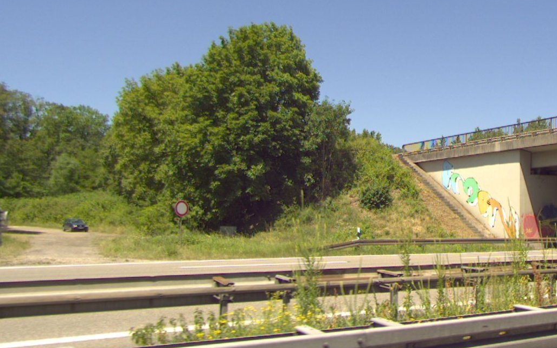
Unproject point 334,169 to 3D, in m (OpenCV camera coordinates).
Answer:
(4.21, -0.31, 39.52)

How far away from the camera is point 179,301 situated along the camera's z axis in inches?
220

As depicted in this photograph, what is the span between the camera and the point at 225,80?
38.0 metres

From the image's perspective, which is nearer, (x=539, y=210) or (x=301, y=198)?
(x=539, y=210)

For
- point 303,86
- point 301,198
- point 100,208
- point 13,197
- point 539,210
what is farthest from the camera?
point 303,86

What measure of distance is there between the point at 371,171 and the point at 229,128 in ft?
34.0

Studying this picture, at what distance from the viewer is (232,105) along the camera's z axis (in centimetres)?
3755

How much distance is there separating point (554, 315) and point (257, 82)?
34565mm

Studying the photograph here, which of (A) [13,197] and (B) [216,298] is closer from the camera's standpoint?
(B) [216,298]

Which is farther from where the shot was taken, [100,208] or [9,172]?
[100,208]

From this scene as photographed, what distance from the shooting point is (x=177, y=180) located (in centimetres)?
4079

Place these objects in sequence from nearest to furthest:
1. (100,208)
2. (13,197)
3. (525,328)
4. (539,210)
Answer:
(525,328) < (13,197) < (100,208) < (539,210)

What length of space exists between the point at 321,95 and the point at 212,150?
8457 mm

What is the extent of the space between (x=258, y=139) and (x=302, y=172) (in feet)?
15.0

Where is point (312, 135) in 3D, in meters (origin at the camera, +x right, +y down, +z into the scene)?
(2.36, -2.53, 36.51)

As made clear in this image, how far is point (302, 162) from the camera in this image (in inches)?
1495

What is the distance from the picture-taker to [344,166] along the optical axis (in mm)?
39248

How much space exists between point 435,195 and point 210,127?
52.9 ft

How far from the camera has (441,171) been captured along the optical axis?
39.1 m

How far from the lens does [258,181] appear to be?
3650cm

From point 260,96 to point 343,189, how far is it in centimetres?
847

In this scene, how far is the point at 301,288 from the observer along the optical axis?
597 cm

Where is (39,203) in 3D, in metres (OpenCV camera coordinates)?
(-4.44, 0.55, 11.12)
